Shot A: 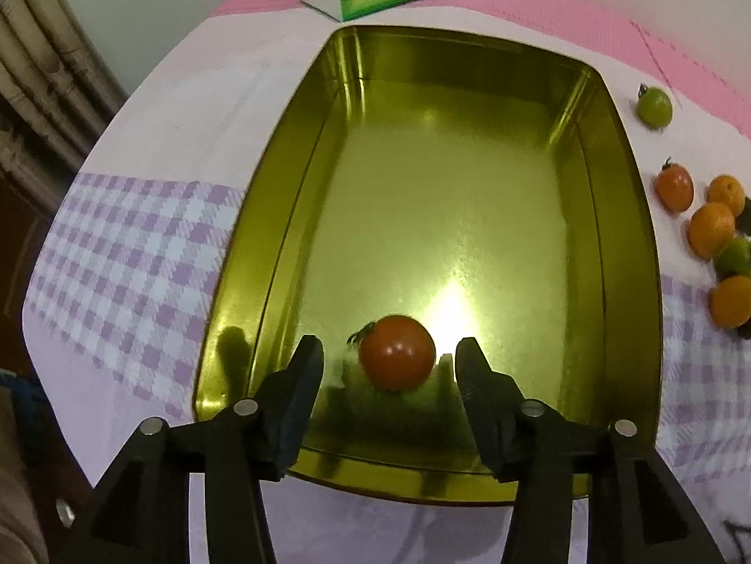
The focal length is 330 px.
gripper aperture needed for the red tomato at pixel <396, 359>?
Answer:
0.030 m.
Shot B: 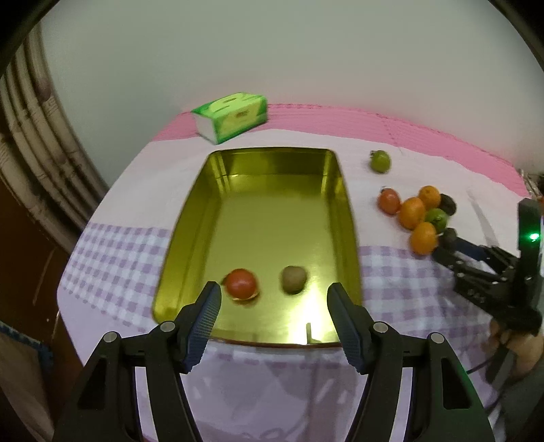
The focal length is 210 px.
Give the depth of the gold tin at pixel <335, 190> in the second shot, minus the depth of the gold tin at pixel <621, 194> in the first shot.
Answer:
0.116 m.
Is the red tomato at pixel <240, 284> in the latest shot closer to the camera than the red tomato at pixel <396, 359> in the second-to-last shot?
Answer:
No.
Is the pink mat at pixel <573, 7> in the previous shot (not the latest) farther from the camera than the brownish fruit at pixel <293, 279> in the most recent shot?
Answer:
Yes.
